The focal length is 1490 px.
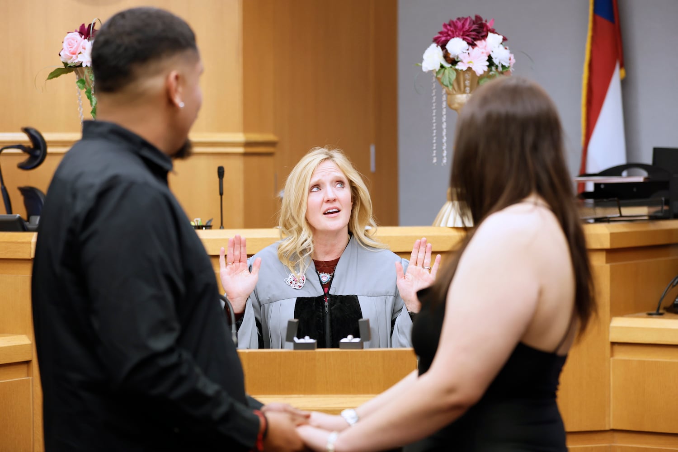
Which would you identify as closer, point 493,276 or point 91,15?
point 493,276

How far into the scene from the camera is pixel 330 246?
574 centimetres

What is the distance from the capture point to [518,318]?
245 centimetres

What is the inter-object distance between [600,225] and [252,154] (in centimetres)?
357

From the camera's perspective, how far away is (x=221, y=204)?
6453 mm

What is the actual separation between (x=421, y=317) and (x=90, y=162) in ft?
2.39

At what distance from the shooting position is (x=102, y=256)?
7.32 feet

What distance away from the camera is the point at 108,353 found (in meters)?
2.23

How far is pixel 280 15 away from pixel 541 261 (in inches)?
282

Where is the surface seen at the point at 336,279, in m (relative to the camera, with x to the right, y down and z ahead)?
(-0.01, 0.20, 5.54)

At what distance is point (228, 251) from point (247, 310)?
0.27 m

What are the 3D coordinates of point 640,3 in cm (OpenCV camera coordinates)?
(208, -153, 1027)

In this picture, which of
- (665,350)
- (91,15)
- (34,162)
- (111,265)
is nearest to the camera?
(111,265)

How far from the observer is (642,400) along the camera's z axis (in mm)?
5711

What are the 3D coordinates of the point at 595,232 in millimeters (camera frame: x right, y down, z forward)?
(1008, 24, 5848)

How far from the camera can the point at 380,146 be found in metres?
11.3

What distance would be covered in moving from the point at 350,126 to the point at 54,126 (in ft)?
8.57

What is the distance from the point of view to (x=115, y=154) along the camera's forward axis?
2396 millimetres

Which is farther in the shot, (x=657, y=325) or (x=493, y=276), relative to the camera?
(x=657, y=325)

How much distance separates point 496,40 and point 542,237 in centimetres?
417

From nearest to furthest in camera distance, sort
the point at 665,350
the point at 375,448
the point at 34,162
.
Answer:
the point at 375,448 < the point at 665,350 < the point at 34,162

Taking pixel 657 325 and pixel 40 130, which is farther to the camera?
pixel 40 130

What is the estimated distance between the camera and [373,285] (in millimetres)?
5484
